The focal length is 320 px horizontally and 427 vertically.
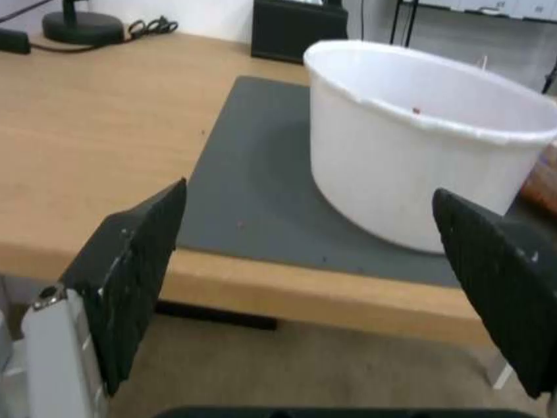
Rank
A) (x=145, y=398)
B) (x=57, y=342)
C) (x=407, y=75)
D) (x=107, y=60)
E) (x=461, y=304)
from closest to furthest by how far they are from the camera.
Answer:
(x=57, y=342)
(x=461, y=304)
(x=407, y=75)
(x=107, y=60)
(x=145, y=398)

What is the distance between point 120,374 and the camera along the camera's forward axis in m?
0.085

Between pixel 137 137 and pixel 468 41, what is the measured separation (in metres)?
3.173

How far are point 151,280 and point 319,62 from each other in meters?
0.294

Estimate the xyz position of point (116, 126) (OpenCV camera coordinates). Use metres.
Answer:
(-0.196, -0.075, 0.386)

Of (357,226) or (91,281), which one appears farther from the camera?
(357,226)

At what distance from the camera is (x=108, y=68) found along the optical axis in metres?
0.536

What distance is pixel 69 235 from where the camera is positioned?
0.817 ft

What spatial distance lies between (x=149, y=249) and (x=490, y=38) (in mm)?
3427

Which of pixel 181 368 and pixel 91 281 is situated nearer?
pixel 91 281

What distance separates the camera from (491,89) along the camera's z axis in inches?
13.27

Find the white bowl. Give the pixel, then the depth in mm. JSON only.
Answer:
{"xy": [423, 139], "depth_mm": 224}

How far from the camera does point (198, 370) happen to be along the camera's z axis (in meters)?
1.056

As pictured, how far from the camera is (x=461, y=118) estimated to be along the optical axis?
35.9 cm

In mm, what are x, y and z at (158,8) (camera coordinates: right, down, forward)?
(-300, -375, 789)

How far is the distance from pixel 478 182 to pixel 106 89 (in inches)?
18.87

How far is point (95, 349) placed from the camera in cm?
7.7

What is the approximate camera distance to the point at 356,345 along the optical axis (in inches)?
47.04
